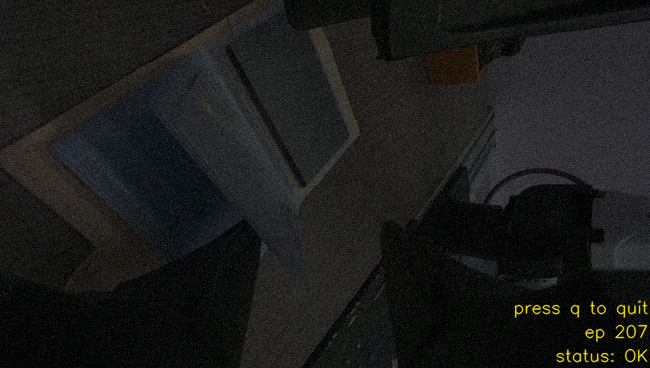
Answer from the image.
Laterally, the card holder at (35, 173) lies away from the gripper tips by 87mm left.
